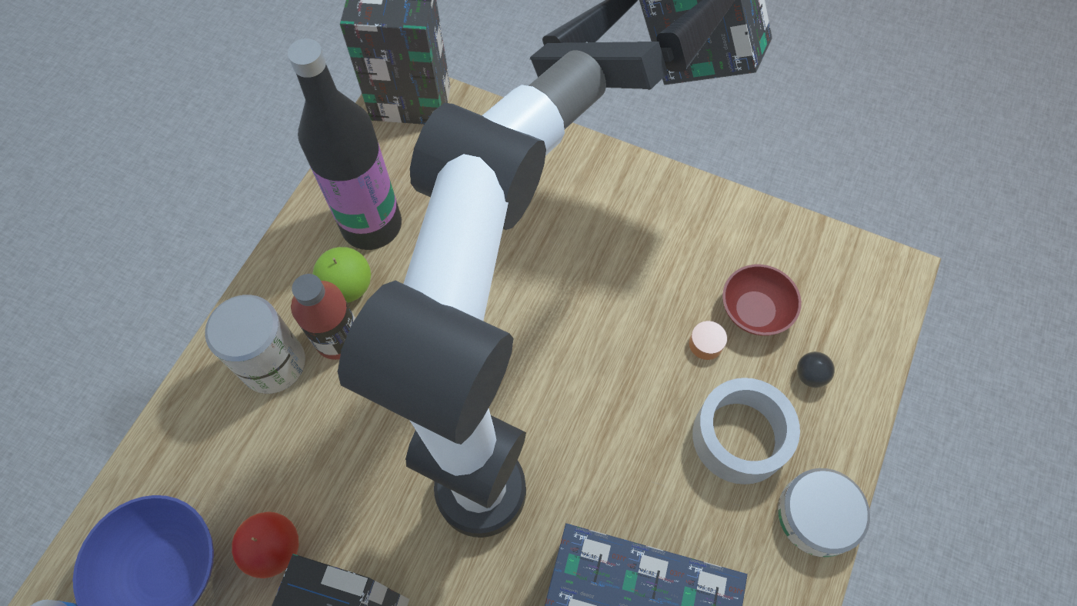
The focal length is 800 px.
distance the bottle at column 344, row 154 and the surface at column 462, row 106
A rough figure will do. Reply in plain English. Straight-line distance, the bottle at column 344, row 154 to the surface at column 462, row 106: 299 millimeters.
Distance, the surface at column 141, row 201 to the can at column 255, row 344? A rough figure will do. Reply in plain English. Measured point to point, the surface at column 141, row 201 and the can at column 255, row 344 are 1490 millimeters apart.
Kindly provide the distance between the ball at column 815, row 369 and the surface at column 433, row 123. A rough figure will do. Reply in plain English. distance from the ball at column 815, row 369 to the surface at column 433, row 123 is roughly 513 millimeters
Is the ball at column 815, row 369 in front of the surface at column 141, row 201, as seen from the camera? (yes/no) Yes.
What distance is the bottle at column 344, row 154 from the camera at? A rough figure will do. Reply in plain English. The bottle at column 344, row 154 is at a depth of 803 millimeters.
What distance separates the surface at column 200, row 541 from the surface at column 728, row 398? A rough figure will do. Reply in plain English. Between the surface at column 200, row 541 and the surface at column 728, row 398, the distance is 568 millimeters.
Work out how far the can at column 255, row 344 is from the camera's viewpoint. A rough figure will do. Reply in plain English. The can at column 255, row 344 is at a depth of 805 millimeters.
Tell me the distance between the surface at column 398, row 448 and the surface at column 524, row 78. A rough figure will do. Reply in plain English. Measured in 3D, the distance from the surface at column 398, row 448 to the surface at column 524, row 78 is 1561 millimeters.
